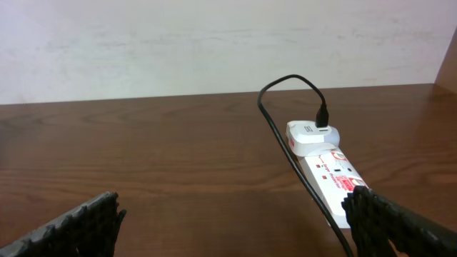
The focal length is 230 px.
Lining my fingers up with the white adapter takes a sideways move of 0.138 meters to the right.
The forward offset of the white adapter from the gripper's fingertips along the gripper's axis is 0.178 meters.
